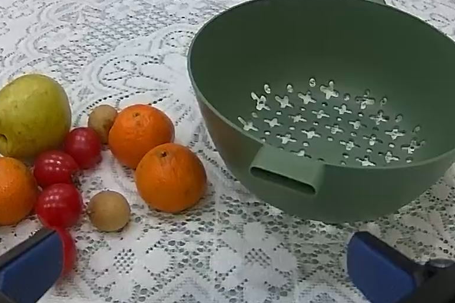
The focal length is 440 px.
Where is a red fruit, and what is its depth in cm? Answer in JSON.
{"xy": [83, 143], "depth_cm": 30.7}
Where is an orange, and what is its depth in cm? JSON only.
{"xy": [169, 175], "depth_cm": 26.4}
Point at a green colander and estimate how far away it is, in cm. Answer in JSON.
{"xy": [335, 103], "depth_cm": 35.7}
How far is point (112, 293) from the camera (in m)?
0.24
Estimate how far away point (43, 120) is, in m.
0.29
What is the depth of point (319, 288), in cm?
23.3
